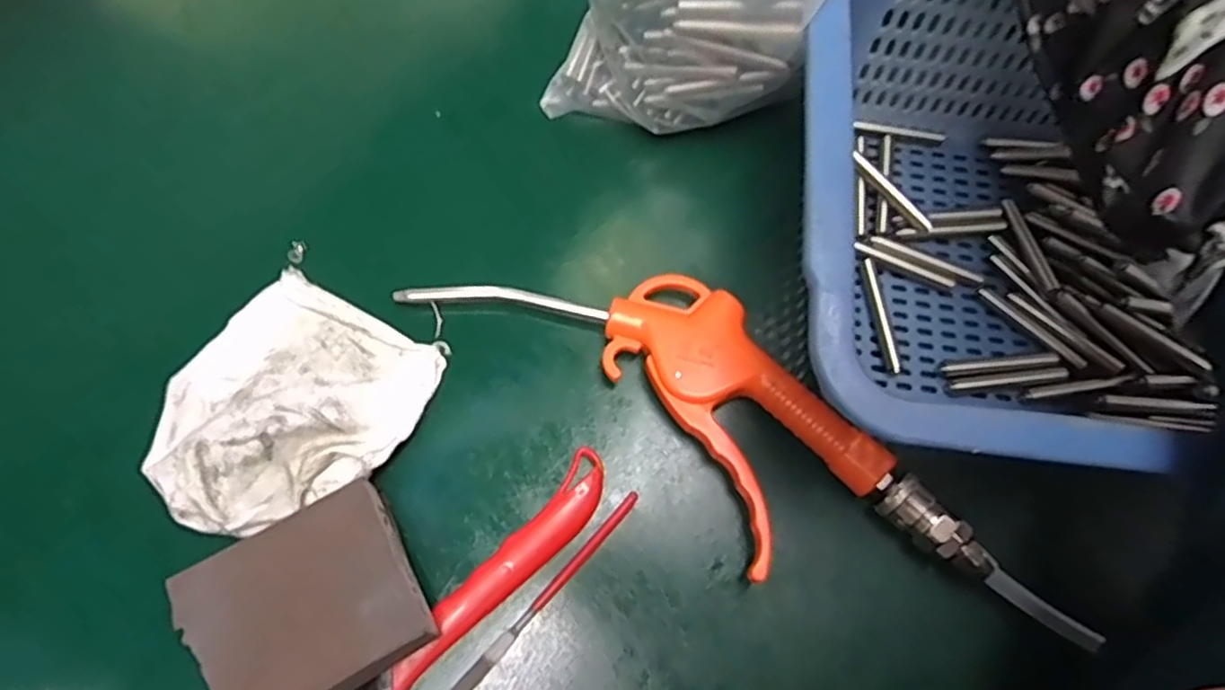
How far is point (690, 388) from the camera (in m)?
0.292
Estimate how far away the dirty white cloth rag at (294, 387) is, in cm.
29.7
